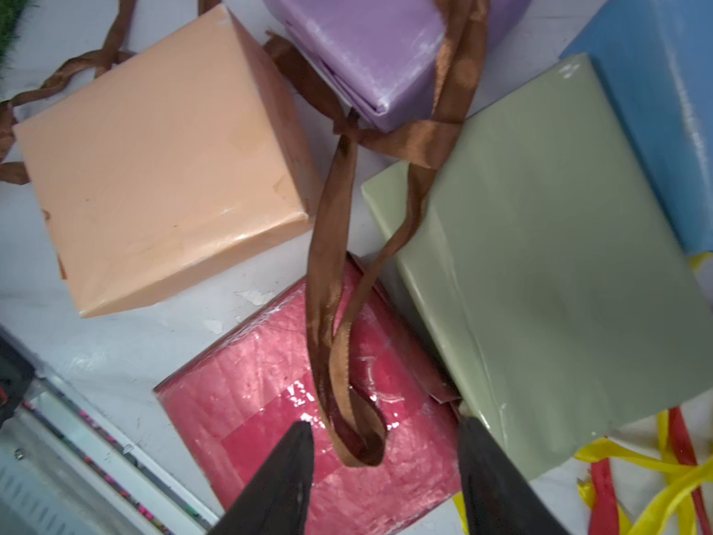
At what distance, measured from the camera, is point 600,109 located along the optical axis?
144mm

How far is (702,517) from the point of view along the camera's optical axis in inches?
7.56

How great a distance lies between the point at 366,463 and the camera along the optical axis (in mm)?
149

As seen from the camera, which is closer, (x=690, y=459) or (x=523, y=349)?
(x=523, y=349)

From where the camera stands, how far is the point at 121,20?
270 millimetres

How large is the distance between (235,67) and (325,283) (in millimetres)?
128

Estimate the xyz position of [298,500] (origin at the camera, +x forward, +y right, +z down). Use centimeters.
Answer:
(8.4, -1.5, 5.8)

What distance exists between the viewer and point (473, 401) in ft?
0.521

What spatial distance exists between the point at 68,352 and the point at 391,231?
1.037 feet

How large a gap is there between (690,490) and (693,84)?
224 mm

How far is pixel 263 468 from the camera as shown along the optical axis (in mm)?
76

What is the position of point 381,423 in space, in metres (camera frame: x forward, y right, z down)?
(0.159, 0.014, 0.075)

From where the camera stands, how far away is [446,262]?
16.1 centimetres

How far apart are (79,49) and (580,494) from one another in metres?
0.525

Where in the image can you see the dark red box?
(281,421)

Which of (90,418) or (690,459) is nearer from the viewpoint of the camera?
(690,459)

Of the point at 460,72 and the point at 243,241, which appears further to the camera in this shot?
the point at 243,241

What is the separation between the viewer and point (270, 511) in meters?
0.066
